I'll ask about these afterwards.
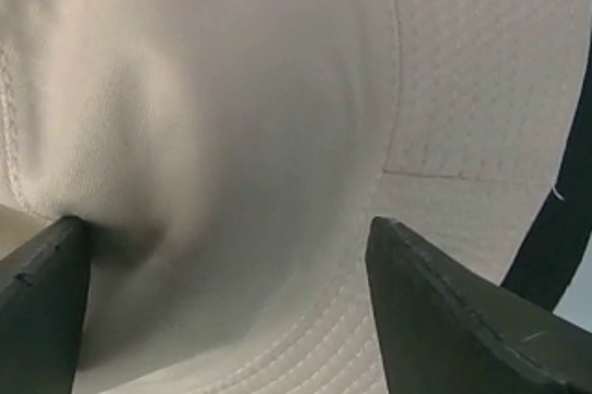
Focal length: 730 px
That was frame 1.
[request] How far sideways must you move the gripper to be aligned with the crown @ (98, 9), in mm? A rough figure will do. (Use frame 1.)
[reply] left: 24
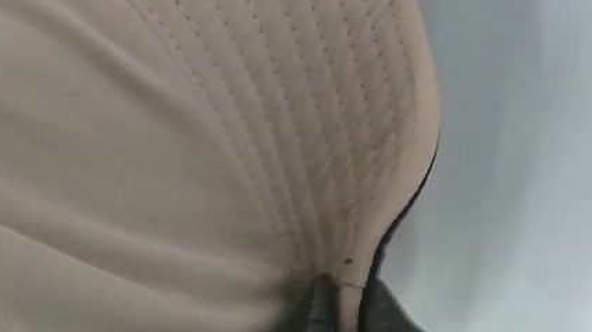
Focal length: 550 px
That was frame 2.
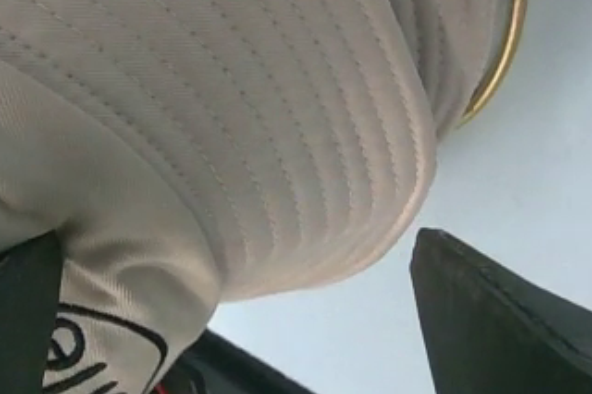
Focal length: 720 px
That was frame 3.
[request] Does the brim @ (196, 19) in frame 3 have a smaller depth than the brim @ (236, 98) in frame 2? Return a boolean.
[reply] True
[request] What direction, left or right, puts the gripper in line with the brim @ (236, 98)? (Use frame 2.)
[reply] left
